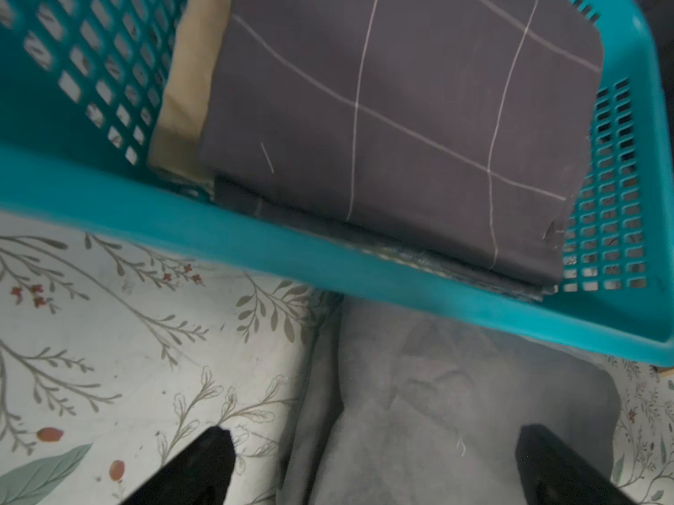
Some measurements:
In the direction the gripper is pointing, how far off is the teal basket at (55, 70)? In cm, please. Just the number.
5.4

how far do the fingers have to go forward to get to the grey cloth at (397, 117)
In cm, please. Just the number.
11.9

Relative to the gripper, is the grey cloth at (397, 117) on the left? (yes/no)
No

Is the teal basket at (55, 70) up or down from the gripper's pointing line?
up

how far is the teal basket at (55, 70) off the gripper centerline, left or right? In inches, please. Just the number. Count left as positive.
+4.1

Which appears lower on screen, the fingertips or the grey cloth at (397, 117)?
The fingertips

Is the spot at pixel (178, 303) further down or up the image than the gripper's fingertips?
Up

